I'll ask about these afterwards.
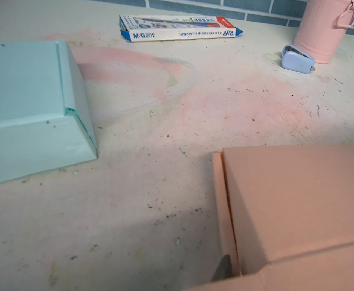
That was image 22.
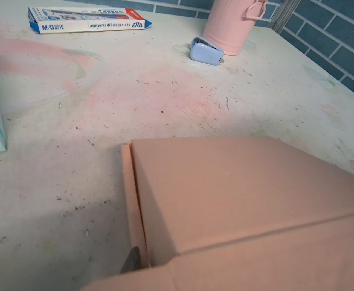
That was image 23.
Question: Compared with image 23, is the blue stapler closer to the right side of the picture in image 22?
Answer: Yes.

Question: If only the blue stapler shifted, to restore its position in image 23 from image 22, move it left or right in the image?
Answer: Left.

